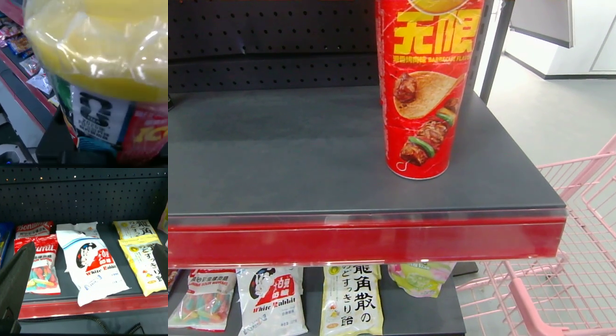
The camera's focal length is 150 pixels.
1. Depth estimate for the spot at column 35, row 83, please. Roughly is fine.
726 millimetres
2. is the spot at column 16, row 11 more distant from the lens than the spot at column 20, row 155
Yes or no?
No
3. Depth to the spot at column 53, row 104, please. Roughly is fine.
663 millimetres
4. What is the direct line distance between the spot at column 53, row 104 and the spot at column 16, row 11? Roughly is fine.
380 millimetres
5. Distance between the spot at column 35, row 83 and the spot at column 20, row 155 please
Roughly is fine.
336 millimetres
